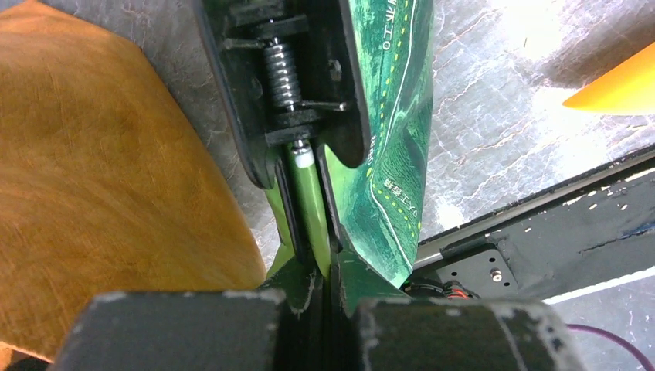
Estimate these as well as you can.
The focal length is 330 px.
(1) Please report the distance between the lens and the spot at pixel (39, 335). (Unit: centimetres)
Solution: The camera is separated from the spot at pixel (39, 335) by 8.8 cm.
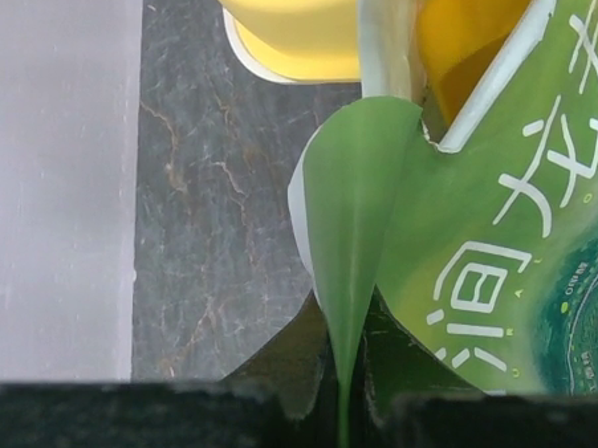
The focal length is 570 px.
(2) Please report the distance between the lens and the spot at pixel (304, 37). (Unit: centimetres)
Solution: The camera is separated from the spot at pixel (304, 37) by 30.9 cm.
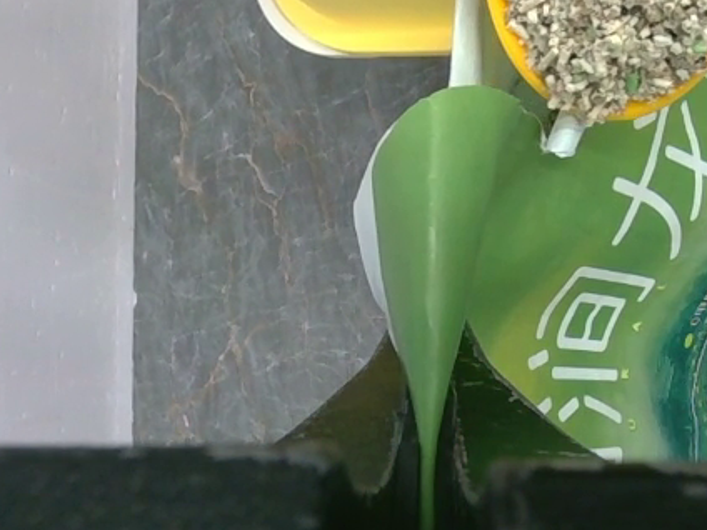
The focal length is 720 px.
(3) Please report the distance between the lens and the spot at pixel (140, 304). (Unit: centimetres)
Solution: The camera is separated from the spot at pixel (140, 304) by 55.4 cm.
